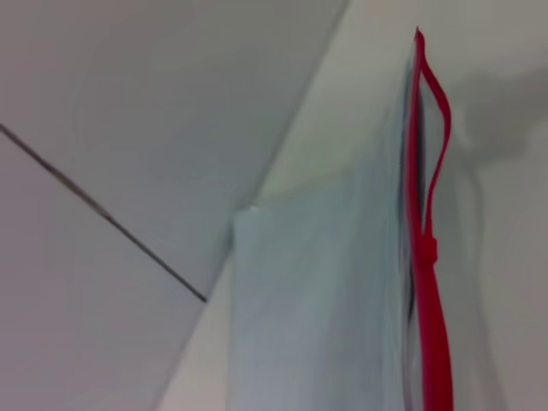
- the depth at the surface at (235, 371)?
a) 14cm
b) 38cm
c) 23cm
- b
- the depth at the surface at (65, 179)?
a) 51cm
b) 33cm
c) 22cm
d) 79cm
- b
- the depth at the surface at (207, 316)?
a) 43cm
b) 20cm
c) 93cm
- a
